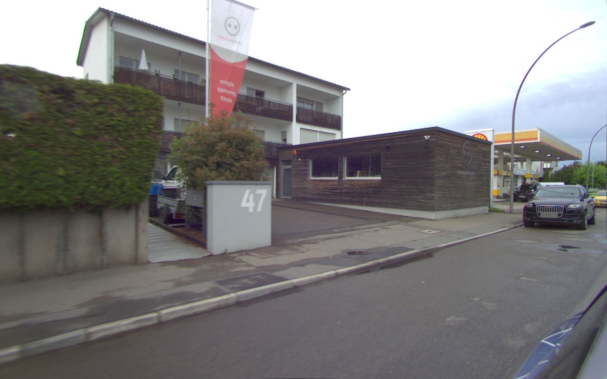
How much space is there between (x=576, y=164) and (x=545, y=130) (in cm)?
6514

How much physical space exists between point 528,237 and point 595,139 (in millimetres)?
43406

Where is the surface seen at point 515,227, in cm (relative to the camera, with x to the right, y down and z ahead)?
(820, 153, 1191)

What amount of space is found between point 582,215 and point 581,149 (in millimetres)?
34759

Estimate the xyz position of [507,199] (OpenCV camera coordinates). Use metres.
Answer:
(19.71, 1.23, 29.76)

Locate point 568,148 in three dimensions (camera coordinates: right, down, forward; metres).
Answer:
(27.04, -3.64, 31.48)

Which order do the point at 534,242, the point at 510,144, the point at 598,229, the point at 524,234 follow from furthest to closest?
the point at 510,144 > the point at 598,229 > the point at 524,234 > the point at 534,242

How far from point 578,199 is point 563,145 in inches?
913

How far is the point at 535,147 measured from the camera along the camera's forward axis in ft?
99.7

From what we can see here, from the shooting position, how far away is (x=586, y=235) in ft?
32.9

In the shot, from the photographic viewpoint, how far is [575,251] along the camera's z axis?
297 inches

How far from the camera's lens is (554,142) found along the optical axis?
88.0ft

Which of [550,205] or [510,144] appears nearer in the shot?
[550,205]

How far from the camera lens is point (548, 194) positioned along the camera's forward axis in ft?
48.8

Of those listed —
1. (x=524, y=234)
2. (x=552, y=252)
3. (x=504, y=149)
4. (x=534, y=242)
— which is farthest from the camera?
(x=504, y=149)

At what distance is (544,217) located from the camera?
12097 mm

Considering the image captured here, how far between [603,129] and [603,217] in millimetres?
32742

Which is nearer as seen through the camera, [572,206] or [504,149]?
[572,206]

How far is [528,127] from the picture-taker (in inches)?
970

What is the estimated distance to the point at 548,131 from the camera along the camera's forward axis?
2567 centimetres

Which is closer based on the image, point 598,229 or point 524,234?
point 524,234

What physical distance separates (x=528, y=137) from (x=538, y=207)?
50.9 feet

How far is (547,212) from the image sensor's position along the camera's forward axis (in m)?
12.2
